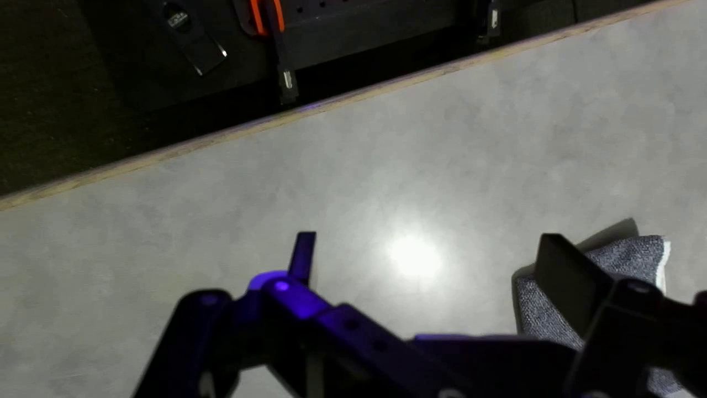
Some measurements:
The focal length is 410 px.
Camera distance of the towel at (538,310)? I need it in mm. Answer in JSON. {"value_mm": 528}
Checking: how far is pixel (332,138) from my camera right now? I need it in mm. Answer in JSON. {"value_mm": 448}
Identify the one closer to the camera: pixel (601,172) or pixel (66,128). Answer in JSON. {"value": "pixel (601,172)"}
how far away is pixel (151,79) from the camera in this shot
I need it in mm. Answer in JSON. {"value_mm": 417}
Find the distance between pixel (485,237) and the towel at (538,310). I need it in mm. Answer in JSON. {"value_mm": 121}
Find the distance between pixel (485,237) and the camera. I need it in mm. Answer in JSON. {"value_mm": 515}
